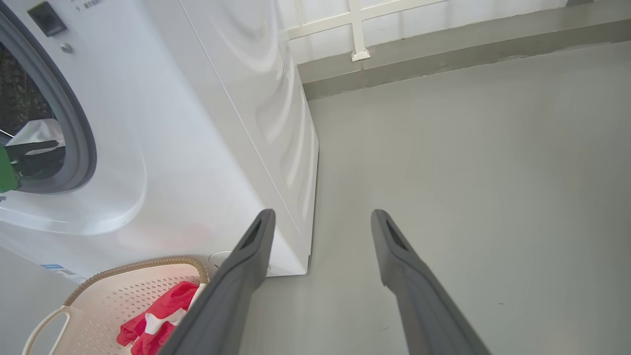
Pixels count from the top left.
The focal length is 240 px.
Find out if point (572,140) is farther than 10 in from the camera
Yes.
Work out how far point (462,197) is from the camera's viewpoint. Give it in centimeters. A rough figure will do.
51 cm.
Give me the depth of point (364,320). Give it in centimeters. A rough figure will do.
40 cm.
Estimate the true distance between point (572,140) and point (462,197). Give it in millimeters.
317 mm.
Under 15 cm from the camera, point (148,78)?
No.
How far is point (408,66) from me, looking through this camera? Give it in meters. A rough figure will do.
0.91 m.
